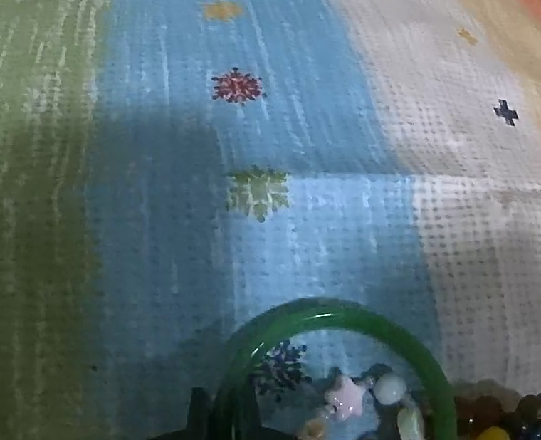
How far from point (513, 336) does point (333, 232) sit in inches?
3.18

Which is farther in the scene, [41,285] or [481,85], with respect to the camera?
[481,85]

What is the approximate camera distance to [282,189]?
152 mm

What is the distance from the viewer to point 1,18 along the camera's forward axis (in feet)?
0.58

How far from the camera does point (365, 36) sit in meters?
0.21

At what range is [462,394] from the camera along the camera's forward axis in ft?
0.43

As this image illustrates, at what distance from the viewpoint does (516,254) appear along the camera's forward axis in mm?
159

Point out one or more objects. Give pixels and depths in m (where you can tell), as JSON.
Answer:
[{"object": "striped cloth", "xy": [186, 111], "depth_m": 0.164}, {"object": "pale star-and-shell bracelet", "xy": [346, 399]}, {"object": "green bangle", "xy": [442, 396]}]

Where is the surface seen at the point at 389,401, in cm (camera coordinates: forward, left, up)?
(12.6, -3.9, -5.6)

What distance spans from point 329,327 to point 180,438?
2.49 inches

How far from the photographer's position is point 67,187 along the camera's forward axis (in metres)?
0.14

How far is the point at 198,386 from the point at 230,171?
73 mm

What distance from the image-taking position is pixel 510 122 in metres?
0.20

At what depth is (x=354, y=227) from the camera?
15.1 centimetres

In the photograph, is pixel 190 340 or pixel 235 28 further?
pixel 235 28

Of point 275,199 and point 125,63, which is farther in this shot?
point 125,63

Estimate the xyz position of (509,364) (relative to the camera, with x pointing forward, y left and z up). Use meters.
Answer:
(0.139, -0.090, -0.049)

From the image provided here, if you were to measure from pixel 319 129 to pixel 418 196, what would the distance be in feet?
0.15
